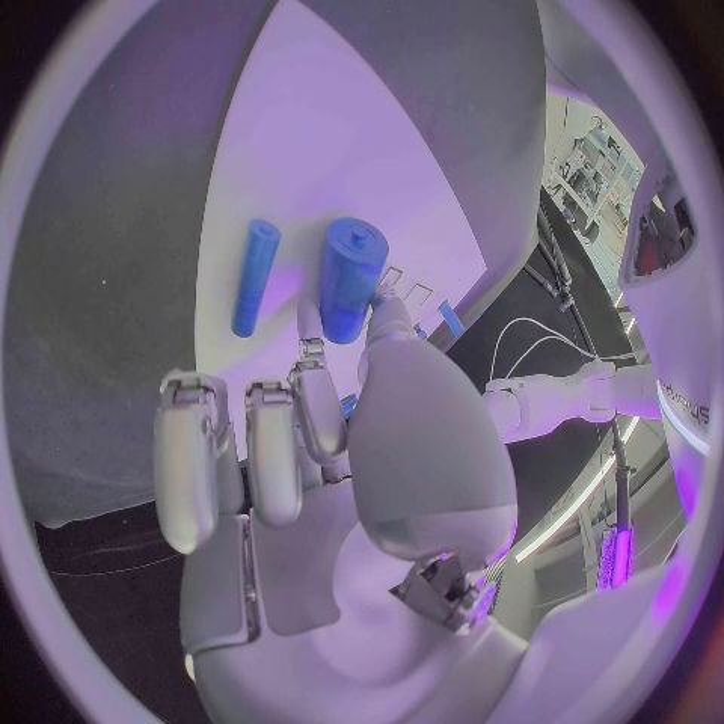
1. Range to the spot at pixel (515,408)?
12.9 inches
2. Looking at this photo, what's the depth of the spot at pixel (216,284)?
3.3 inches
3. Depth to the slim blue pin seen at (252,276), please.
3.1 inches
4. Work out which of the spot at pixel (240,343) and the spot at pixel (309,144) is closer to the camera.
The spot at pixel (309,144)
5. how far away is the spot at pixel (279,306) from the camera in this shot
4.8 inches
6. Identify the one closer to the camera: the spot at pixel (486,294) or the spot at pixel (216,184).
The spot at pixel (216,184)
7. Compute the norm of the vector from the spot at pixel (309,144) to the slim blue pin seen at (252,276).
2.0 inches
